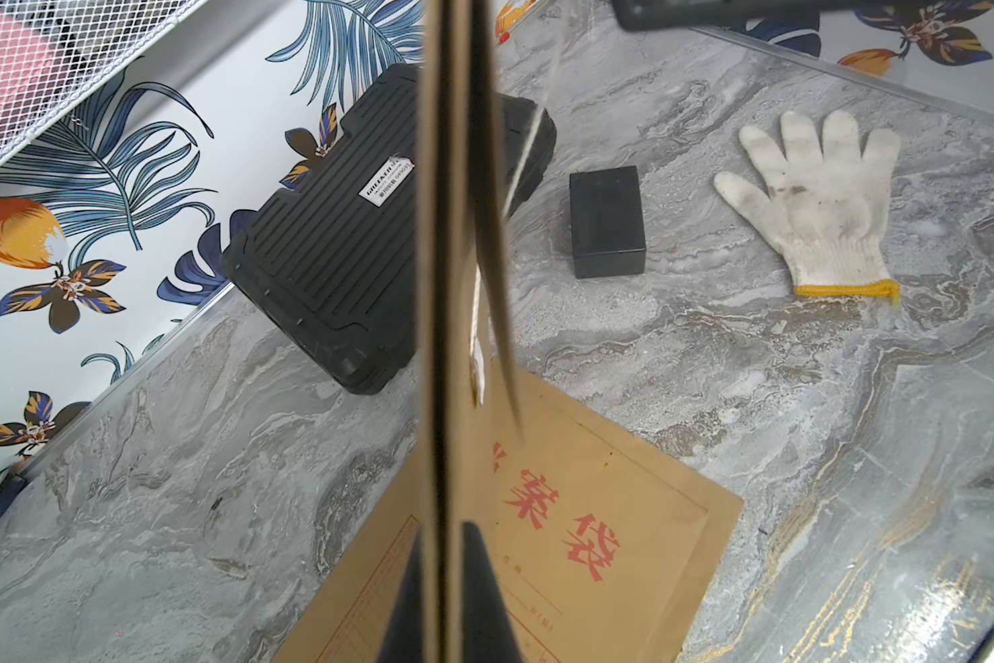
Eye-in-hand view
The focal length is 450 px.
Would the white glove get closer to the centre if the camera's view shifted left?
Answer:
no
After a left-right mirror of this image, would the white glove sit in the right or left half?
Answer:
left
